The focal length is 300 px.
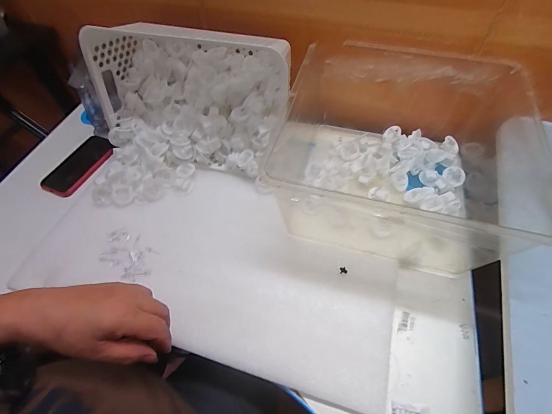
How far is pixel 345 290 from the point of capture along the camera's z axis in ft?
1.324

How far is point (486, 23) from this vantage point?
0.417 metres

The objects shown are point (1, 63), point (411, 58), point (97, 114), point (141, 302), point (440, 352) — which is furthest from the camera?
point (1, 63)

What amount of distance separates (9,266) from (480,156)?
768 mm

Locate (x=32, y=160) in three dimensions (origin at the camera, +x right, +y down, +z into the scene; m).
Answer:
(-0.458, -0.087, 0.567)

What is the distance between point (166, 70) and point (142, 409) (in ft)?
1.596

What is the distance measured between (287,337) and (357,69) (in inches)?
16.60

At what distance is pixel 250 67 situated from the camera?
470mm

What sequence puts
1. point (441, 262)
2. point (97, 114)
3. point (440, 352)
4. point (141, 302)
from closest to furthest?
1. point (141, 302)
2. point (440, 352)
3. point (441, 262)
4. point (97, 114)

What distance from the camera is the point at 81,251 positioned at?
0.459 meters

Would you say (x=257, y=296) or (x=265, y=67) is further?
(x=265, y=67)

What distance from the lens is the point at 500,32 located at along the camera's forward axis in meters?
0.420

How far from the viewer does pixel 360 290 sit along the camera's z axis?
1.320 ft

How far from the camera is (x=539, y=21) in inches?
15.58

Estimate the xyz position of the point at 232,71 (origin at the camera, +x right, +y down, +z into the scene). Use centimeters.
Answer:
(-6.6, -20.6, 46.3)

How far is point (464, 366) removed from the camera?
1.167 ft

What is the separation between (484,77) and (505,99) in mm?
45

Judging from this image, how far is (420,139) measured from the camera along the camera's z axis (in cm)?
52.7

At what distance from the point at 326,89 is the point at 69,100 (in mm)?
604

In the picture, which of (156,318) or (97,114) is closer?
(156,318)

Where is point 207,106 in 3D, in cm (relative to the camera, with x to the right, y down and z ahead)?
(-11.3, -16.6, 50.3)

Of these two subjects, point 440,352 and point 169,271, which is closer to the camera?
point 440,352

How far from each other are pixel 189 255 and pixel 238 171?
162 millimetres
